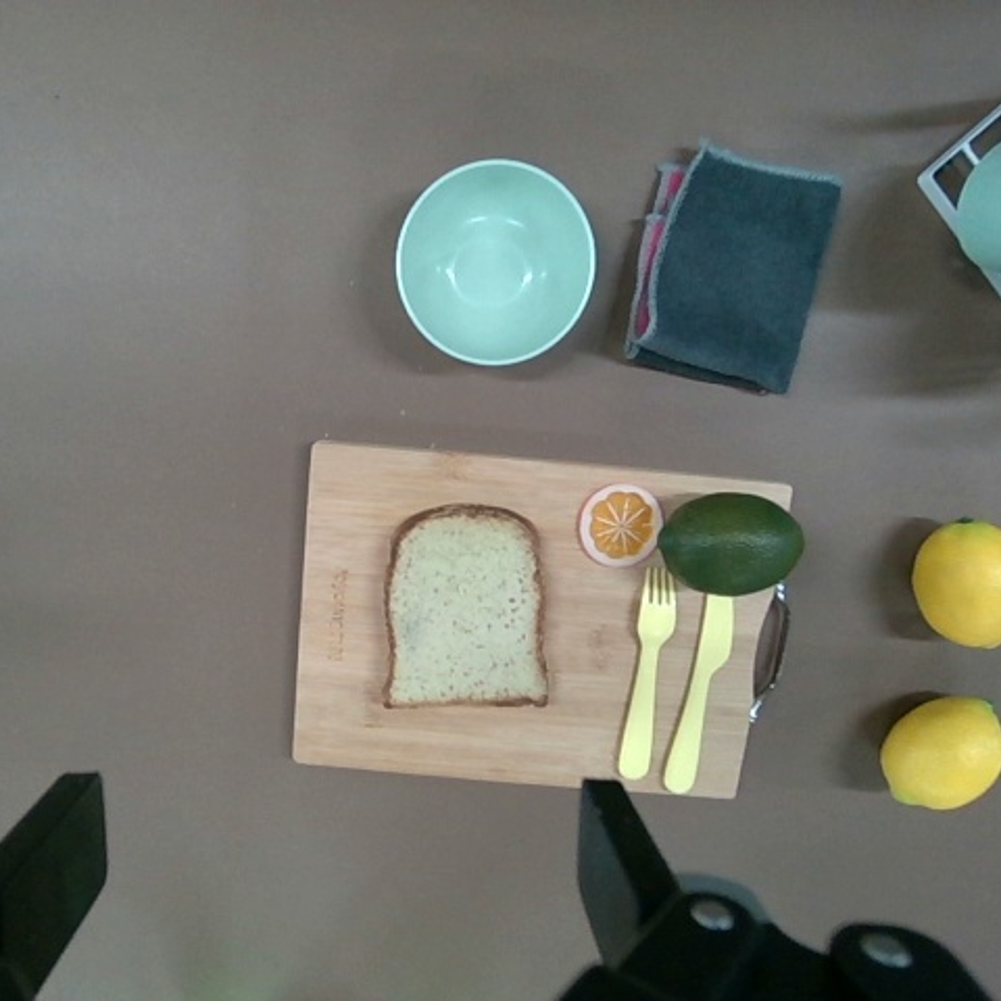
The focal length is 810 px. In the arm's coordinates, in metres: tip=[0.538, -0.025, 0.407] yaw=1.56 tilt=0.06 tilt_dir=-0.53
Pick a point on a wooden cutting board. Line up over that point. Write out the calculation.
Wooden cutting board: at (368, 489)
Spot straight below the gripper: (399, 494)
Gap right in the image ~ -0.021 m
Gap up in the image ~ 0.004 m
Image right, in the arm's axes = (cos(yaw), sin(yaw)) = (cos(1.56), sin(1.56)) = (0.011, 1.000)
Image up, in the arm's axes = (-sin(yaw), cos(yaw)) = (-1.000, 0.011)
Move = gap right * image right + gap up * image up = -0.021 * (0.011, 1.000) + 0.004 * (-1.000, 0.011) = (-0.004, -0.021) m
New position = tip + move = (0.538, -0.025) + (-0.004, -0.021) = (0.534, -0.046) m
Length of the move = sqrt((-0.004)**2 + (-0.021)**2) = 0.021 m
Lined up to begin with (within 0.02 m)? 0.021 >= 0.02, so no
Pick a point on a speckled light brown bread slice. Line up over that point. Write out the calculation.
Speckled light brown bread slice: at (466, 568)
Spot straight below the gripper: (399, 494)
Gap right in the image ~ 0.046 m
Gap up in the image ~ -0.053 m
Image right, in the arm's axes = (cos(yaw), sin(yaw)) = (cos(1.56), sin(1.56)) = (0.011, 1.000)
Image up, in the arm's axes = (-sin(yaw), cos(yaw)) = (-1.000, 0.011)
Move = gap right * image right + gap up * image up = 0.046 * (0.011, 1.000) + (-0.053) * (-1.000, 0.011) = (0.054, 0.045) m
New position = tip + move = (0.538, -0.025) + (0.054, 0.045) = (0.592, 0.020) m
Length of the move = sqrt(0.054**2 + 0.045**2) = 0.070 m
Lined up to begin with (within 0.02 m)? 0.070 >= 0.02, so no
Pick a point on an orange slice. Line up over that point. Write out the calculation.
Orange slice: at (622, 516)
Spot straight below the gripper: (399, 494)
Gap right in the image ~ 0.152 m
Gap up in the image ~ -0.015 m
Image right, in the arm's axes = (cos(yaw), sin(yaw)) = (cos(1.56), sin(1.56)) = (0.011, 1.000)
Image up, in the arm's axes = (-sin(yaw), cos(yaw)) = (-1.000, 0.011)
Move = gap right * image right + gap up * image up = 0.152 * (0.011, 1.000) + (-0.015) * (-1.000, 0.011) = (0.017, 0.152) m
New position = tip + move = (0.538, -0.025) + (0.017, 0.152) = (0.555, 0.127) m
Length of the move = sqrt(0.017**2 + 0.152**2) = 0.153 m
Lined up to begin with (within 0.02 m)? 0.153 >= 0.02, so no
